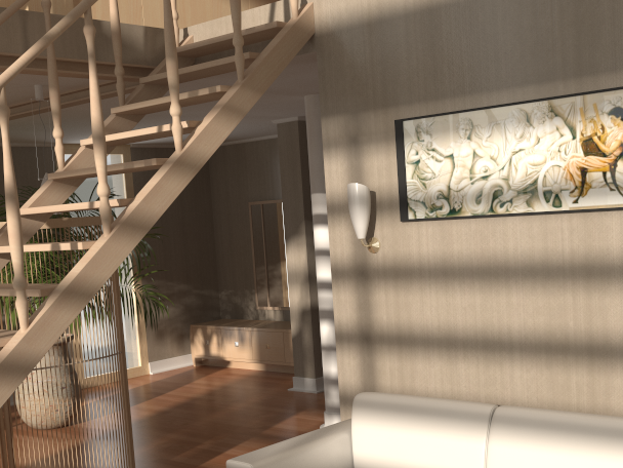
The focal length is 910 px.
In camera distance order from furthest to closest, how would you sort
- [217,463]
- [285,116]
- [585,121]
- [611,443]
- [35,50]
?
[285,116]
[217,463]
[585,121]
[35,50]
[611,443]

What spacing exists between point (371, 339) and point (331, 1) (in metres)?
1.71

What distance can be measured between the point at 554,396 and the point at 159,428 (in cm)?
382

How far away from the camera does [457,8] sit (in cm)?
418

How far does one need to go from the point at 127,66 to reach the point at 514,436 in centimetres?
300

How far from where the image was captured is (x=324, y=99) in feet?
15.5

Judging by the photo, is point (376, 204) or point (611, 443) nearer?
point (611, 443)

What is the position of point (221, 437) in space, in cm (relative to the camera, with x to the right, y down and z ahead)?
(-65, 148, 651)

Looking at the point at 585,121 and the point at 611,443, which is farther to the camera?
the point at 585,121

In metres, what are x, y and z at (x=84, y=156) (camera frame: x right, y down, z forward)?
(-1.18, -0.40, 4.76)

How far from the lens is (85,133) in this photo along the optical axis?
26.5 ft

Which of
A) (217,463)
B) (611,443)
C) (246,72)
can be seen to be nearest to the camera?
(611,443)

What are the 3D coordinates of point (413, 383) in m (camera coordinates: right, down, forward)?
(0.50, 0.74, 4.46)

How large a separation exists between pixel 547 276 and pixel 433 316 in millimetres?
631

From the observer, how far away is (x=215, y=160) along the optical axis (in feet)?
33.4

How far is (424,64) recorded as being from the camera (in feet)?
14.1

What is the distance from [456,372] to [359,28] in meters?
1.74

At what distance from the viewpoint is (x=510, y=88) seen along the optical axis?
158 inches

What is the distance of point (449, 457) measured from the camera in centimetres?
375

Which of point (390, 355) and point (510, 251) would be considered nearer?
point (510, 251)

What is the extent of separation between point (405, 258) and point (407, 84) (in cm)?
83

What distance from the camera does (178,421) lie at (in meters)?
7.15

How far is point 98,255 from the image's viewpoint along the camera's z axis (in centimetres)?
369
